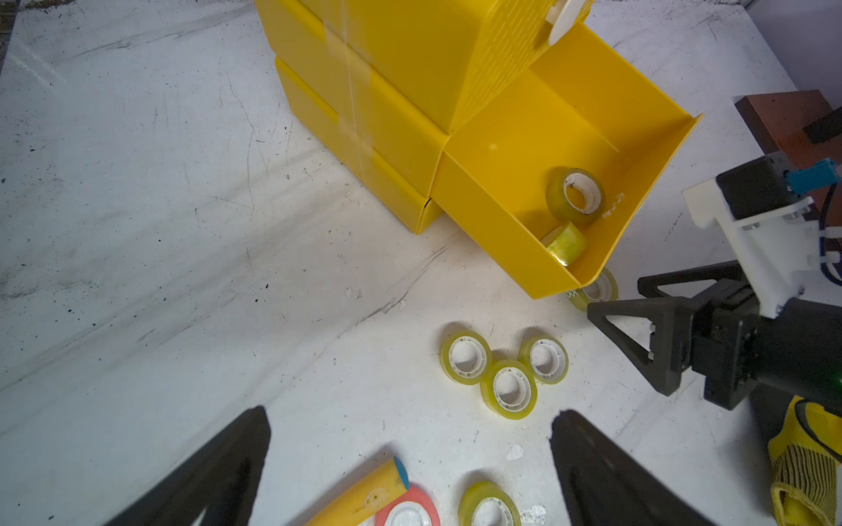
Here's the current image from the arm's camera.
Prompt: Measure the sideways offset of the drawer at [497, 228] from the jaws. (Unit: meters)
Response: right 0.058m

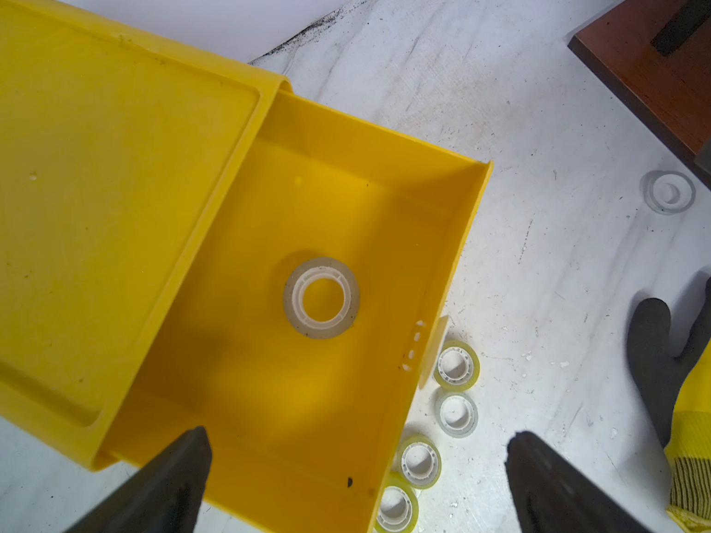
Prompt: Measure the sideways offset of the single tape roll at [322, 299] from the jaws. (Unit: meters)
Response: left 0.025m

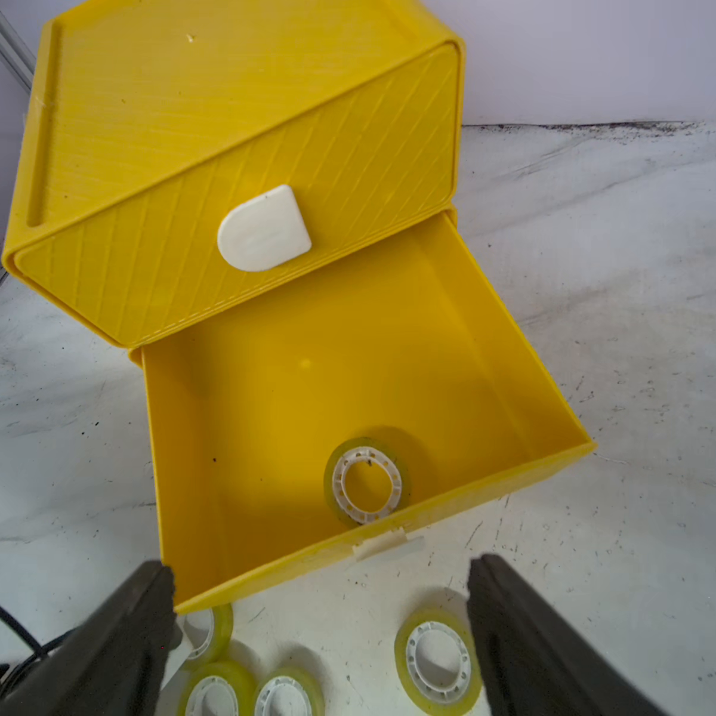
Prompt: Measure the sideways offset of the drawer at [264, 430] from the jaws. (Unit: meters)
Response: left 0.034m

